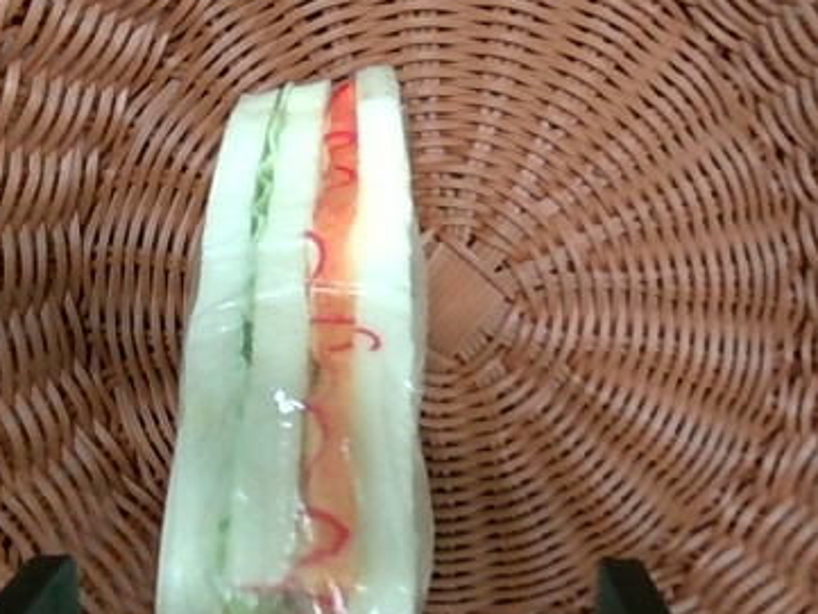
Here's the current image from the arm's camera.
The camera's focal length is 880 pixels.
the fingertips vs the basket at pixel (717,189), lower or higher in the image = lower
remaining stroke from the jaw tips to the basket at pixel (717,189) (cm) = 10.6
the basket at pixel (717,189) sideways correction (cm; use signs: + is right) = 10.3
